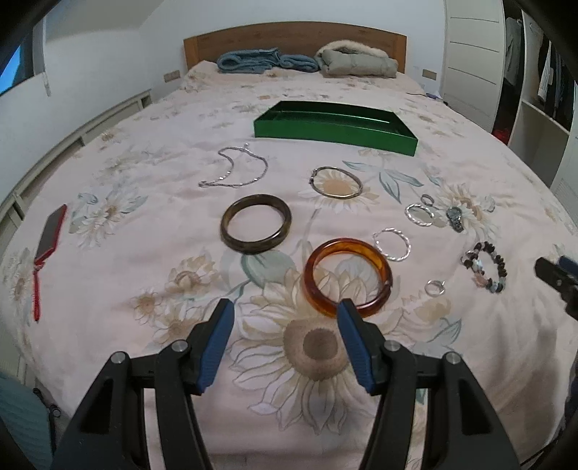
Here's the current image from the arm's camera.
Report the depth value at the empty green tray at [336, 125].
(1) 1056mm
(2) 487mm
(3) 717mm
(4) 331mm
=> (4) 331mm
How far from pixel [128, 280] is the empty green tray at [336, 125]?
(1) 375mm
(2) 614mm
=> (1) 375mm
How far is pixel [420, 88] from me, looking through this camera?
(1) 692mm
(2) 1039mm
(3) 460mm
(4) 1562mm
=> (2) 1039mm
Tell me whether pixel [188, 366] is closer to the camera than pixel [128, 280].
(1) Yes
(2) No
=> (1) Yes
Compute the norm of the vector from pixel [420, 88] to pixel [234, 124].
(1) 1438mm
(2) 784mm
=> (1) 1438mm
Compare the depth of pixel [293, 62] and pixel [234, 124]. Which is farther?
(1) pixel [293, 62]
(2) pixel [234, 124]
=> (1) pixel [293, 62]
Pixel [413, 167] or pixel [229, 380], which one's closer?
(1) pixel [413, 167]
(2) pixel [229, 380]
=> (2) pixel [229, 380]
